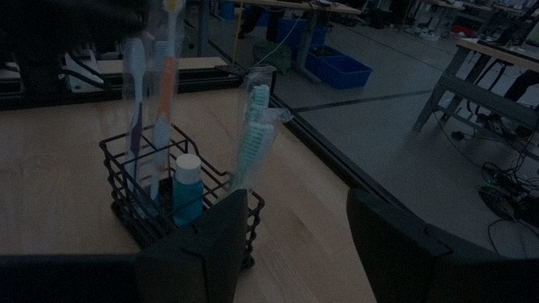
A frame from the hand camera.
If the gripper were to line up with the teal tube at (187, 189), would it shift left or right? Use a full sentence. Compared with the jaws, the teal tube at (187, 189) is off to the left.
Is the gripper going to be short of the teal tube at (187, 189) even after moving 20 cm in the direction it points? No.
